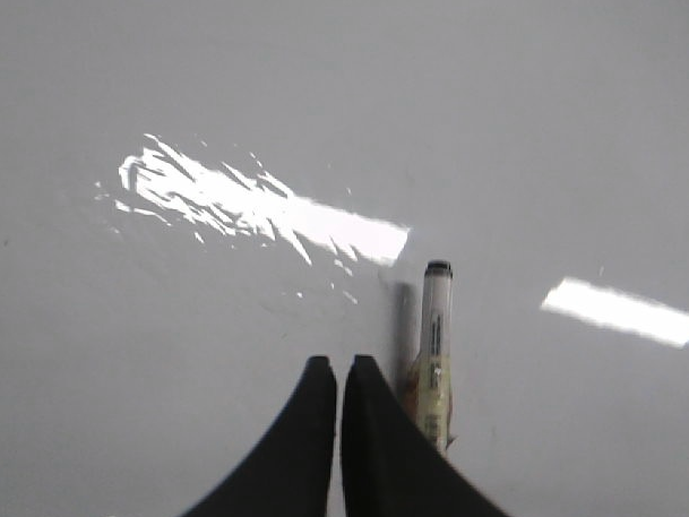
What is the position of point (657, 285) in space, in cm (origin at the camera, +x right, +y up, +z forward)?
(23.2, -2.0, 41.8)

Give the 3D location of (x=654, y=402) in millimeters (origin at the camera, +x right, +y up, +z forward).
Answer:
(210, -97, 386)

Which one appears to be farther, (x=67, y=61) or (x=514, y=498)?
(x=514, y=498)

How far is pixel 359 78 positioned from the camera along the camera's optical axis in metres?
0.33

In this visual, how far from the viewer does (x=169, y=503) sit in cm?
23.6

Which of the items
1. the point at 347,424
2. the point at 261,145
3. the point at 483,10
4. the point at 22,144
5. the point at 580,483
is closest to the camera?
the point at 347,424

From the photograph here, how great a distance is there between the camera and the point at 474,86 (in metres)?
0.38

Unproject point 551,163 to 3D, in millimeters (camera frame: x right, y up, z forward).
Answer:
(147, 67, 395)

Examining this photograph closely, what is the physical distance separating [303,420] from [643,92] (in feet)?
1.61

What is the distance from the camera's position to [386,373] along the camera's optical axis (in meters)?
0.30

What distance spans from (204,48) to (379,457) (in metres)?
0.26

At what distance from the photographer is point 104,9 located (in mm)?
267

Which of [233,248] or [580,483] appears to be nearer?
[233,248]

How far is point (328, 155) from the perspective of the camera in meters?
0.31

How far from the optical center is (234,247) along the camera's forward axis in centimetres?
27.3

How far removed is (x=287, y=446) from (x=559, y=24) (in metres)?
0.46

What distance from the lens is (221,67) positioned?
290 millimetres

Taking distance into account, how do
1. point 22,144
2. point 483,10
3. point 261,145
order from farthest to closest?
point 483,10, point 261,145, point 22,144

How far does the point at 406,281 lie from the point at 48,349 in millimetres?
179

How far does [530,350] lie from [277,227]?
6.88 inches

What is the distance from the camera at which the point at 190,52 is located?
0.929ft

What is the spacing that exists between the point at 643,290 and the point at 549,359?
113mm
